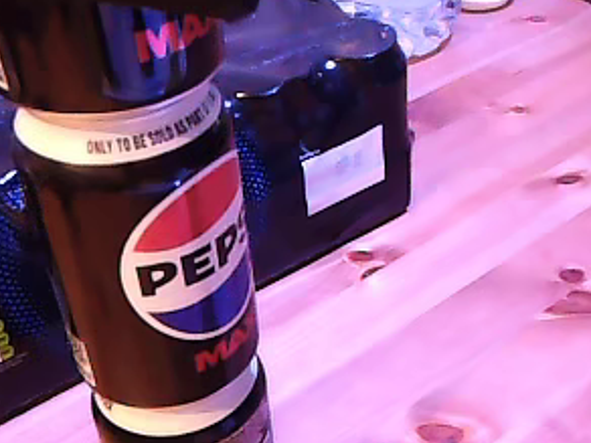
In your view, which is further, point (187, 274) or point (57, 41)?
point (187, 274)

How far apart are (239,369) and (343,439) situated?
14.4 cm

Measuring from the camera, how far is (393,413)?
462mm

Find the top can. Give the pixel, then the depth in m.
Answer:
[92, 31], 0.238 m

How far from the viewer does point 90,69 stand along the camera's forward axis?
245 mm

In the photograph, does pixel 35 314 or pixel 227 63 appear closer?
pixel 35 314

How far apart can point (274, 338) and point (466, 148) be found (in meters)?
0.24

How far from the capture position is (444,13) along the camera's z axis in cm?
77.4

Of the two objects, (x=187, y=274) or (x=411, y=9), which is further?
(x=411, y=9)

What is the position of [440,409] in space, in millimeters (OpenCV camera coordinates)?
(74, 97, 462)

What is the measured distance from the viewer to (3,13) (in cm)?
23.8

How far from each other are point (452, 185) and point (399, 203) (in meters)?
0.05

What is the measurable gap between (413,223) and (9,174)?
259 millimetres

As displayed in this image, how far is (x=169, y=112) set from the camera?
26.3 cm

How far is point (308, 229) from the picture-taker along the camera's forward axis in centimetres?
55.1

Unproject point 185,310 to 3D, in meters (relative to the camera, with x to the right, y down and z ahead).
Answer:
(-0.035, 0.028, 0.295)

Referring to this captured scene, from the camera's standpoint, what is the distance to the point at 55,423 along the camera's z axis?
0.47 metres

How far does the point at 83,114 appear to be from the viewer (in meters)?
0.25
